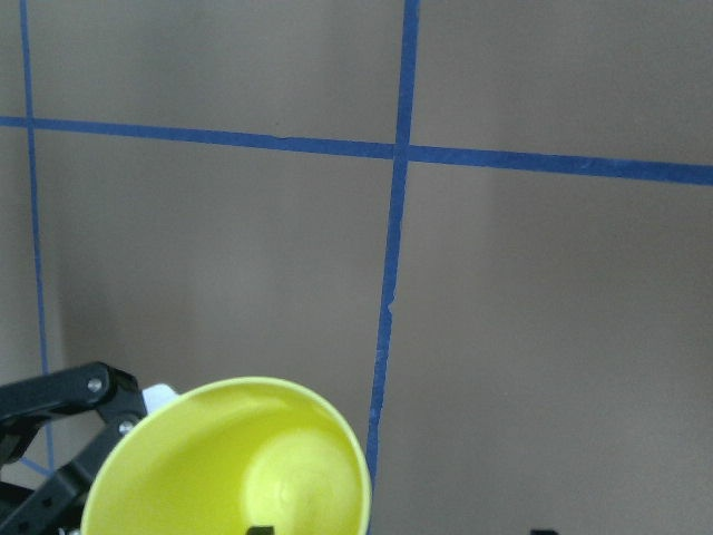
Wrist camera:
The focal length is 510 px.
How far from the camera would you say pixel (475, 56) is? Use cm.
Roughly 29.8 centimeters
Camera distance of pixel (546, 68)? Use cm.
Roughly 28.2 centimeters
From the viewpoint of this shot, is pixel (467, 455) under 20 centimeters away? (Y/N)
N
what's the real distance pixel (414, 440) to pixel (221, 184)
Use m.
Roughly 0.241 meters
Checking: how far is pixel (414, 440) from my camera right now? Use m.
Roughly 0.358 meters
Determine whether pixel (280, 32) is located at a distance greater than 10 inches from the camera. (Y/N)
Y
